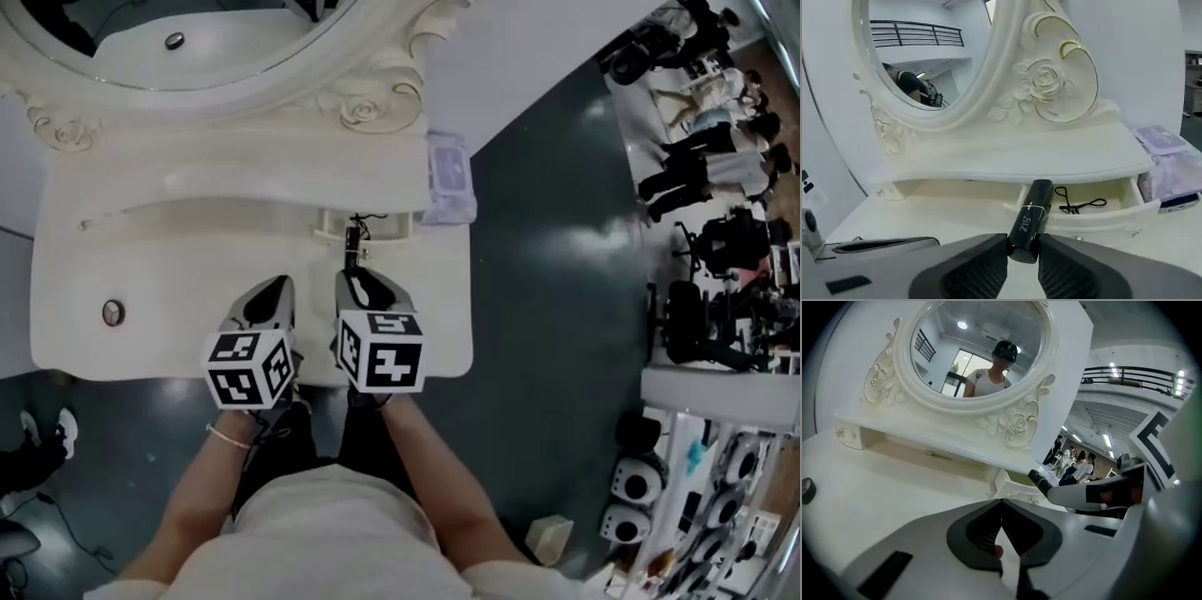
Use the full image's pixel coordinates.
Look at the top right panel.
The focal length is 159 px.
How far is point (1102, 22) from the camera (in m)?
0.199
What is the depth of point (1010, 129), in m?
0.318
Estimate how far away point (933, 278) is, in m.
0.049
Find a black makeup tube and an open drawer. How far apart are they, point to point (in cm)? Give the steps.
Black makeup tube: at (1028, 215), depth ≈ 11.6 cm
Open drawer: at (1111, 219), depth ≈ 13.6 cm
Difference across the image ≈ 8.1 cm
Depth difference = 13.6 - 11.6 = 2.0 cm
Straight-line distance = √(difference across the image² + depth difference²) = √(8.1² + 2.0²) = 8.3 cm
